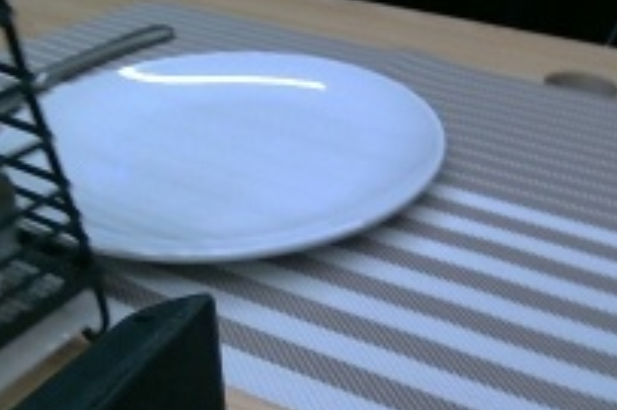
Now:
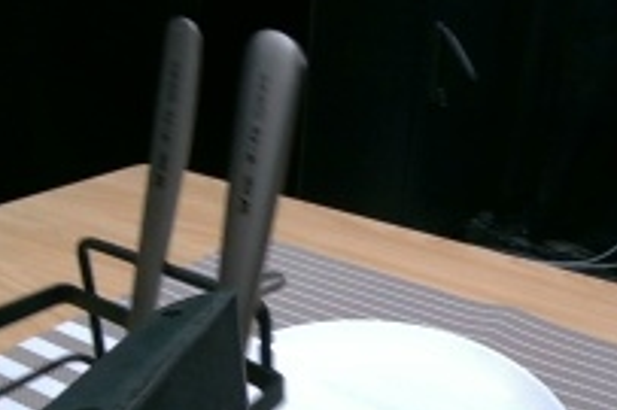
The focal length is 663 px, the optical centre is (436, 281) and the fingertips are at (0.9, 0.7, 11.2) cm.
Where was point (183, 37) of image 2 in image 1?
out of view
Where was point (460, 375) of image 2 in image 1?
[331, 94]
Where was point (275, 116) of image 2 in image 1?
out of view
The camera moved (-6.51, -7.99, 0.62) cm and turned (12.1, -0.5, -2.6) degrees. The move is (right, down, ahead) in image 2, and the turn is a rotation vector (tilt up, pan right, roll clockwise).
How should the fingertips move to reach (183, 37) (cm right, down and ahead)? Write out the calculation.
Match in image 1: out of view, so can't triangulate
Estimated depth ≈ 14.6 cm
Right of the camera = (x - centre x) × depth / focal length = (183 - 436) × 14.6 / 663 = -5.6 cm
Down from the camera = (y - centre y) × depth / focal length = (37 - 281) × 14.6 / 663 = -5.4 cm
Offset = (right, down, depth) - fingertips = (-5.6, -5.4, 14.6) - (0.9, 0.7, 11.2) = (-6.5, -6.1, 3.4) cm
Between the fingers? no
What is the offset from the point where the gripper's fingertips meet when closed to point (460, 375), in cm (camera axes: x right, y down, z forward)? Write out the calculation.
Match in image 1: (331, 94)
Lens distortion: small
With the camera's turn undone = (331, 94) rotated by (-12.1, 0.5, 2.6) degrees = (346, 235)
Parallax in y = 235 - 375 = -140 px
Pixels from centre = 235 - 281 = -46 px
Depth = (focal length × move down - pixels from centre × move ahead) / parallax = (663 × (-7.99) - (-46) × 0.62) / (-140) = (-5297.37 - (-28.52)) / (-140) = -5268.85 / (-140) = 37.6 cm
Right of the camera = (x - centre x) × depth / focal length = (460 - 436) × 37.6 / 663 = 1.4 cm
Down from the camera = (y - centre y) × depth / focal length = (375 - 281) × 37.6 / 663 = 5.3 cm
Offset = (right, down, depth) - fingertips = (1.4, 5.3, 37.6) - (0.9, 0.7, 11.2) = (0.5, 4.6, 26.4) cm
Between the fingers? no
